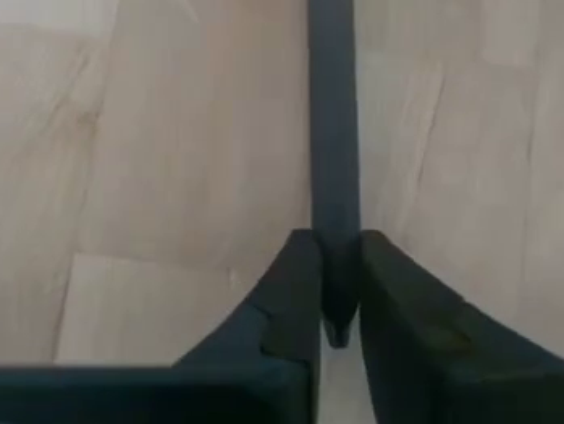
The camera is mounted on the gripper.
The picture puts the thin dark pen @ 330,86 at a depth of 9.7 centimeters.
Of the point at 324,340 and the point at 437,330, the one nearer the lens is the point at 437,330.
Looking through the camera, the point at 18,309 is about 9.6 centimeters away.
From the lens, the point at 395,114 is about 9.7 centimeters away.
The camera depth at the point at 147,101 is 9.7 centimeters.
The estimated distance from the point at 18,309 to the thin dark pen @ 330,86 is 7.1 centimeters.
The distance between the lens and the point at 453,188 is 9.7 centimeters.
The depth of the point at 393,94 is 9.7 centimeters.
